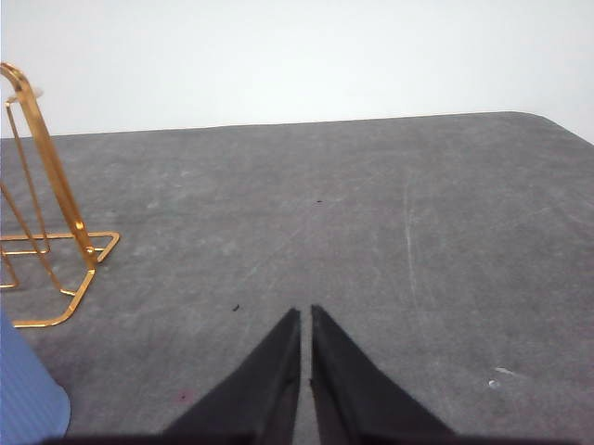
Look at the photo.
Give me the depth of the point at (12, 182). Approximately 21.2 inches.
Which has the larger distance to the camera, the point at (423, 328) or the point at (77, 214)? It would be the point at (77, 214).
The point at (29, 67) and the point at (25, 34): distance? Best guess: 1.9 inches.
Checking: how far is the point at (174, 47) from my camera right now? Close to 25.2 inches.
how far is it the point at (77, 214) to the point at (423, 328) I get 10.9 inches.
